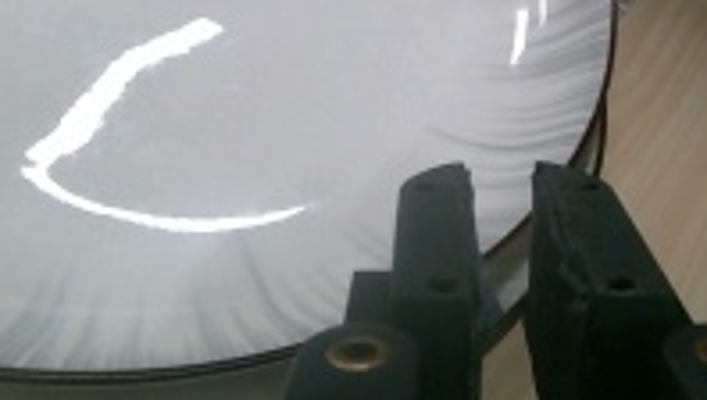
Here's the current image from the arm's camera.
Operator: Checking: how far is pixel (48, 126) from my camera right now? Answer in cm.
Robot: 16.2 cm
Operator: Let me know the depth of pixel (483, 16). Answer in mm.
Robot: 185 mm
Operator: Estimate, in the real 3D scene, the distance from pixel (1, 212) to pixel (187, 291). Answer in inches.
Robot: 1.4 in
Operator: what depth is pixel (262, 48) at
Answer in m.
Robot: 0.184 m
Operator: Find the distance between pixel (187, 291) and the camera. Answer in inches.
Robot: 5.3 in
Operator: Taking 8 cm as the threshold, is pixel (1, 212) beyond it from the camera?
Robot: Yes
